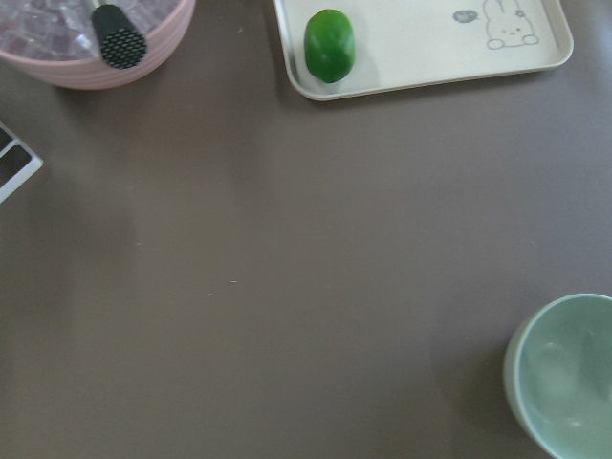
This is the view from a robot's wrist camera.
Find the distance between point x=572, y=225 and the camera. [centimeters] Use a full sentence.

Relative to the camera, point x=572, y=225 sits at a depth of 43.2 centimeters.

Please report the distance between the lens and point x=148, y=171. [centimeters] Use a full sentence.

Point x=148, y=171 appears at a camera distance of 40.6 centimeters.

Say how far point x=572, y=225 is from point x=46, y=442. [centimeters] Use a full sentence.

The Euclidean distance from point x=572, y=225 to point x=46, y=442 measures 50.1 centimeters.

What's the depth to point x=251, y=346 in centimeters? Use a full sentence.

The image puts point x=251, y=346 at a depth of 37.8 centimeters.

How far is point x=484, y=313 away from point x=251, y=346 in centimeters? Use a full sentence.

The distance separating point x=484, y=313 and point x=251, y=346 is roughly 21.1 centimeters.

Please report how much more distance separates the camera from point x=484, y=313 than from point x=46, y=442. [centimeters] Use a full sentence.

The depth gap between point x=46, y=442 and the farther point x=484, y=313 is 5.6 centimeters.

